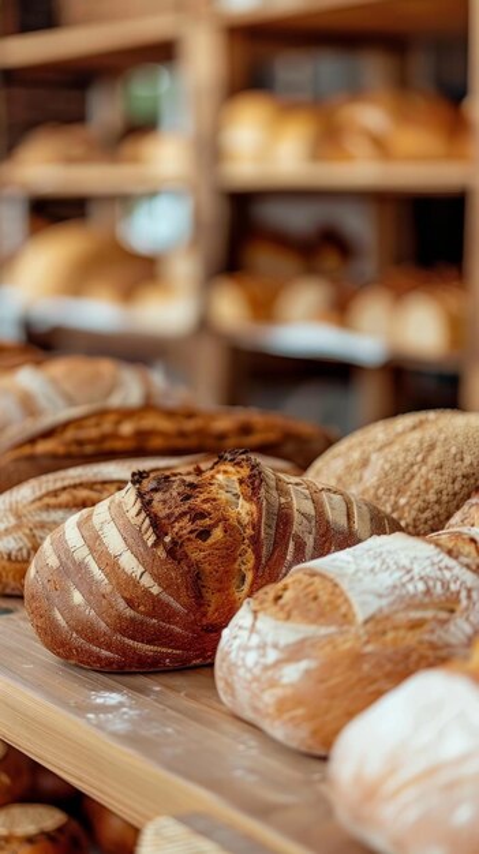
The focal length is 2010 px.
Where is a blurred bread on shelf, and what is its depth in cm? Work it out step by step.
Position in the image: (59, 146)
Opposite edges: (11, 152), (104, 146)
Span in the image = sqrt((104 - 11)**2 + (152 - 146)**2) = 93 px
Actual span ~ 22.0 cm
Distance from the camera = focal length * actual span / span in the image = 2010 * 22.0 / 93 = 475.5 cm
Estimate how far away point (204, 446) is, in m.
2.506
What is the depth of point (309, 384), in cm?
449.1
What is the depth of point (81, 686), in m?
2.128
